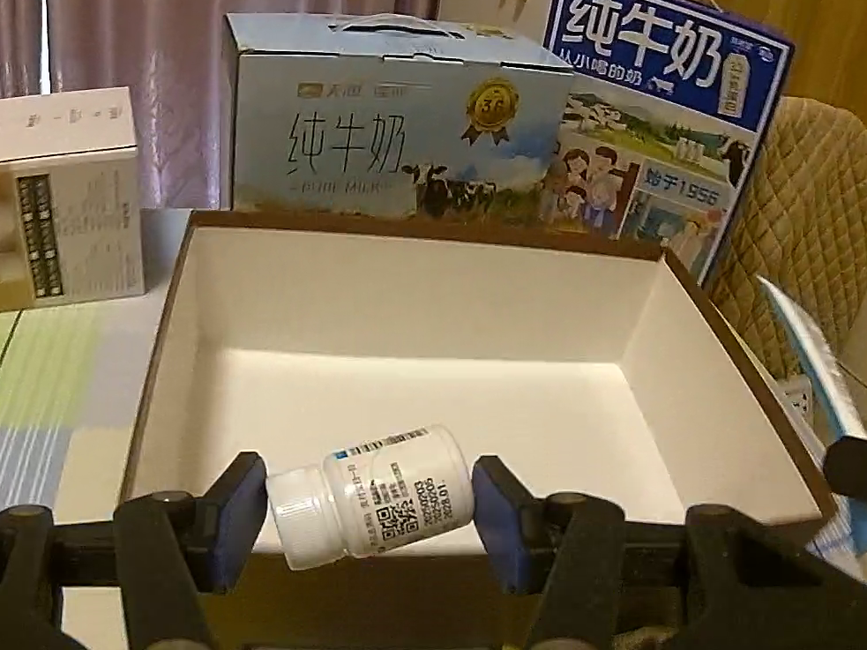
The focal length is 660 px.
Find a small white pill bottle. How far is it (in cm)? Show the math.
Position in the image: (381, 495)
Endpoints: (277, 526), (467, 468)
Size in pixels = √((467 - 277)² + (526 - 468)²) = 199 px
Physical size ≈ 4.1 cm
Depth = focal length · physical size / size in pixels = 660 · 4.1 / 199 = 13.6 cm
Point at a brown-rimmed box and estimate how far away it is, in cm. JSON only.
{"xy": [577, 359], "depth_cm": 51.5}
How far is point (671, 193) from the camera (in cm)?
58.3
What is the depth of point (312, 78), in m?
0.446
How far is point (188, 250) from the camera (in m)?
0.386
